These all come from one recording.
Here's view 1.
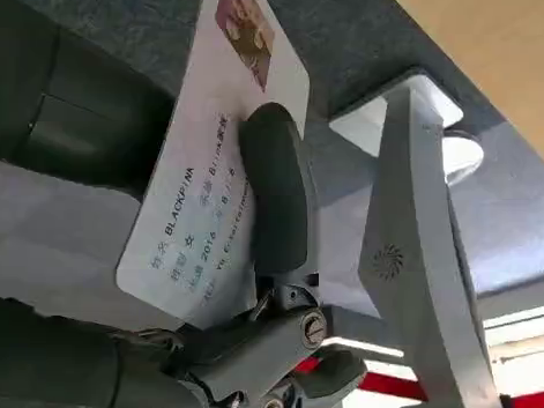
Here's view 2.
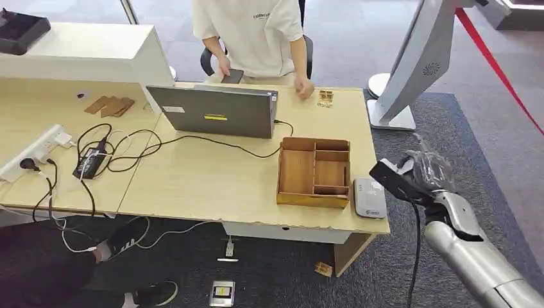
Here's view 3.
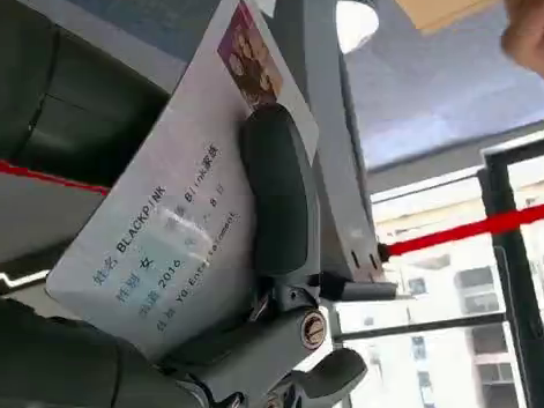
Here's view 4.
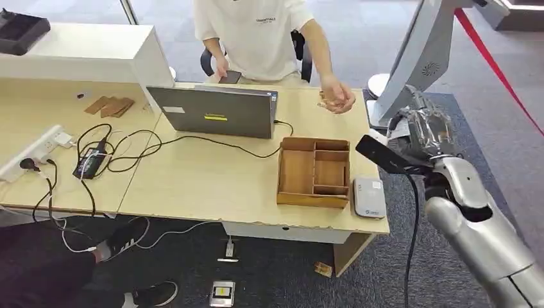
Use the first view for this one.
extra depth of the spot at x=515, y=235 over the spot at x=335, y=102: 0.94 metres
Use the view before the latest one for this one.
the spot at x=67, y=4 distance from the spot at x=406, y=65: 1.39 metres
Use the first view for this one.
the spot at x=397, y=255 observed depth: 1.26 metres
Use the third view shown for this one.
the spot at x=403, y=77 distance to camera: 2.32 metres
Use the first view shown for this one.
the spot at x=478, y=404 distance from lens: 1.07 metres
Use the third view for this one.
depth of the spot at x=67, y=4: 1.59 metres
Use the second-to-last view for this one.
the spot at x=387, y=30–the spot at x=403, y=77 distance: 0.40 metres
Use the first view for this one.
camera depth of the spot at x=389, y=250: 1.28 metres
